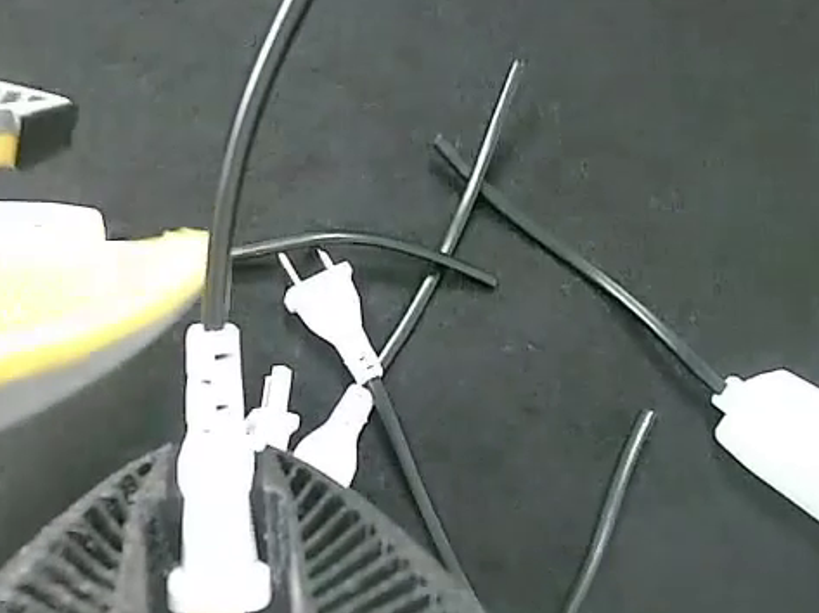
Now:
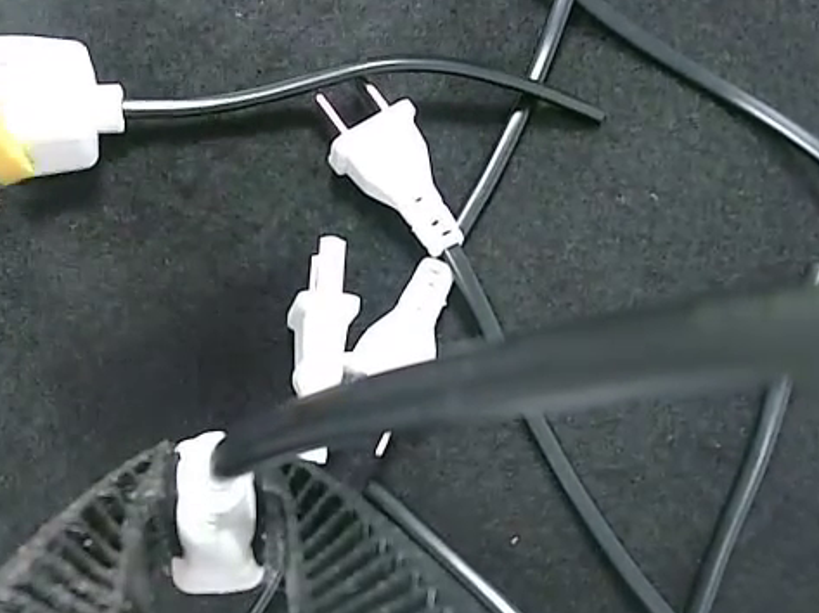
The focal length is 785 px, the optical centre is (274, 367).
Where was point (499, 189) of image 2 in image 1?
[413, 334]
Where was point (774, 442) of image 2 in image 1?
[608, 545]
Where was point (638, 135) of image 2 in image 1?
[521, 300]
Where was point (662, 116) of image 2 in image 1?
[540, 286]
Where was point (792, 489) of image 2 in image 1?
[621, 582]
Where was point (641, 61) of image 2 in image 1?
[526, 243]
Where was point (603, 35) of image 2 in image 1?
[500, 219]
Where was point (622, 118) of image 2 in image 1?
[510, 285]
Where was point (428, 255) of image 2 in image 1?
[355, 382]
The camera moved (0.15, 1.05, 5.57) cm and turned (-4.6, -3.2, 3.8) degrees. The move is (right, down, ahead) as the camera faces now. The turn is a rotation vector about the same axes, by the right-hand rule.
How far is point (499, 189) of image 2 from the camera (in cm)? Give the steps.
Match in image 1: (413, 334)
Lens distortion: small
Corrected for the turn = (413, 334) rotated by (4.6, 3.2, -3.8) degrees = (455, 259)
Parallax in y = 259 - 189 = 70 px
Pixels from centre = 259 - 367 = -108 px
Depth = (focal length · move down - pixels from centre · move ahead) / parallax = (785 · 1.05 - (-108) · 5.57) / 70 = (824.25 - (-601.56)) / 70 = 1425.81 / 70 = 20.4 cm
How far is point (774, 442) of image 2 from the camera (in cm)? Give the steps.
Match in image 1: (608, 545)
Lens distortion: small
Corrected for the turn = (608, 545) rotated by (4.6, 3.2, -3.8) degrees = (665, 459)
Parallax in x = 665 - 774 = -109 px
Pixels from centre = 665 - 274 = 391 px
Depth = (focal length · move right - pixels from centre · move ahead) / parallax = (785 · 0.15 - 391 · 5.57) / (-109) = (117.75 - 2177.87) / (-109) = -2060.12 / (-109) = 18.9 cm
